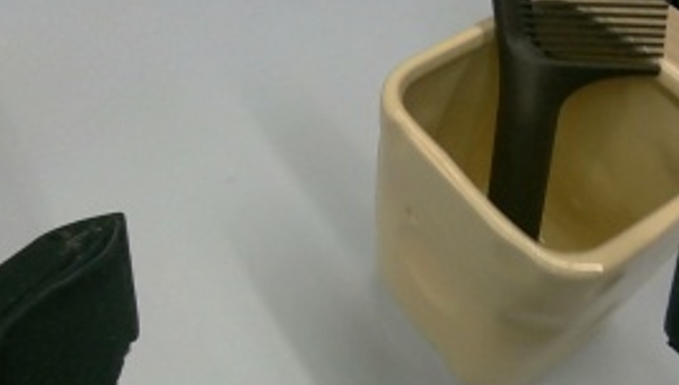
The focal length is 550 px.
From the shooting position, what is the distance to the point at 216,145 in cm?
29.3

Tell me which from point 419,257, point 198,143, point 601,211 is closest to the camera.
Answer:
point 419,257

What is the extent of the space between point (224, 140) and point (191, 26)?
0.10m

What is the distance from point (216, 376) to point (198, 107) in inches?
6.01

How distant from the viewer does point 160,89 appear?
31.9 cm

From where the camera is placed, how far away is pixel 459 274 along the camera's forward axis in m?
0.16

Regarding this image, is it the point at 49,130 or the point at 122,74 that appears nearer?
the point at 49,130

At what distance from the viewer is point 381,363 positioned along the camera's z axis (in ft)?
0.73

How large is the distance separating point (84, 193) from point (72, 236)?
21.8 centimetres

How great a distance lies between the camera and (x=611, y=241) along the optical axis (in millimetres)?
125

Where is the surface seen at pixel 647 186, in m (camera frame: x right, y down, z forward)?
(0.104, -0.002, 0.182)

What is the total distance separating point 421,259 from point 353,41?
0.646ft

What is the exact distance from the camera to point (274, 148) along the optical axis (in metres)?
0.29

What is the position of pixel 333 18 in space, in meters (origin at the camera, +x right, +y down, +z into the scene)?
(-0.004, -0.110, 0.351)

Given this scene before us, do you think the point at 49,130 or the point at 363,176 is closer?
the point at 363,176

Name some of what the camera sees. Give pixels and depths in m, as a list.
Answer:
- cup (525, 277): 0.130 m

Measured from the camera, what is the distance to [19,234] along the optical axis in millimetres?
266

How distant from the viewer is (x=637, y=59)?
16.0 centimetres
